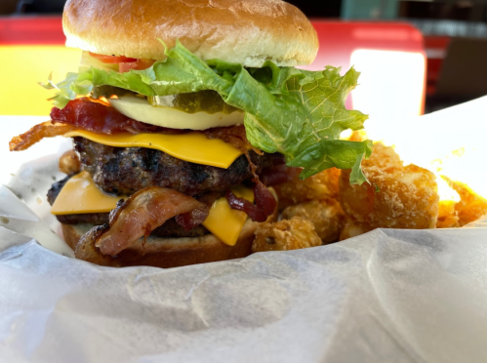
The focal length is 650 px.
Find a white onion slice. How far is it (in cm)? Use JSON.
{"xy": [172, 115], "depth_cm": 29.3}
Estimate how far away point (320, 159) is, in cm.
29.5
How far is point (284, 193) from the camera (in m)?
0.348
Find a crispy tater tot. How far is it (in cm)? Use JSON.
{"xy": [391, 193], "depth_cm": 28.6}
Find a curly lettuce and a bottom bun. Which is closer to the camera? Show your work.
Curly lettuce: pixel (262, 98), depth ~ 26.6 cm
Bottom bun: pixel (173, 248), depth ~ 30.1 cm
Compare the depths: 26.6 < 30.1
Closer to the camera: curly lettuce
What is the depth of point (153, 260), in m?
0.301
